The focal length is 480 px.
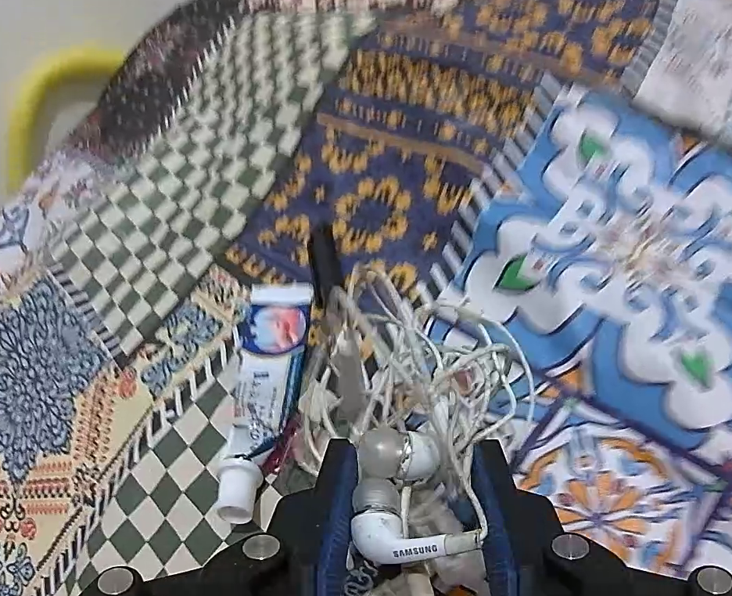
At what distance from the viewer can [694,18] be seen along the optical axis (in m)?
0.18

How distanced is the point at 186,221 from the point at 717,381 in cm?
30.6

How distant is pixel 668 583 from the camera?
0.06m

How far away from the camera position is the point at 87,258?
30.5 centimetres

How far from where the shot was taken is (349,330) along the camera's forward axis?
20.1cm

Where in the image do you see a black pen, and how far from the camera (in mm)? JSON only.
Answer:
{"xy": [324, 265], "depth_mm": 225}

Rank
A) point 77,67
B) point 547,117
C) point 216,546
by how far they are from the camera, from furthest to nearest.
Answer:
point 77,67, point 547,117, point 216,546

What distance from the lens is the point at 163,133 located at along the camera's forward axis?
15.19 inches

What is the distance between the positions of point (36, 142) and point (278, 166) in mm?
957

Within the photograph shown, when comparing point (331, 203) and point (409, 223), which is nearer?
point (409, 223)

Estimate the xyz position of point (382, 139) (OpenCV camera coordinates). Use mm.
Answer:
(8, -86, 251)

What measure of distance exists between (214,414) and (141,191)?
0.692 ft

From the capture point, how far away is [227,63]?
0.37 m

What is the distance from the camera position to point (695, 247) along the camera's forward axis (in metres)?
0.17

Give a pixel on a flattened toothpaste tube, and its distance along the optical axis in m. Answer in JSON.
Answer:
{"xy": [265, 384], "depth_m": 0.191}

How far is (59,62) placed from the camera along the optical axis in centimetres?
82.7

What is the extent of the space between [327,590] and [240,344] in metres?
0.16

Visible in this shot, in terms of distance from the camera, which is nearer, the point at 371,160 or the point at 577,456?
the point at 577,456

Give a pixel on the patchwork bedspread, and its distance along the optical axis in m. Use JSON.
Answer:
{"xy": [647, 258], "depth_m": 0.174}

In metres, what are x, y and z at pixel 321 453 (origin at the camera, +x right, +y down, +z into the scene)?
(-0.018, 0.059, 0.178)
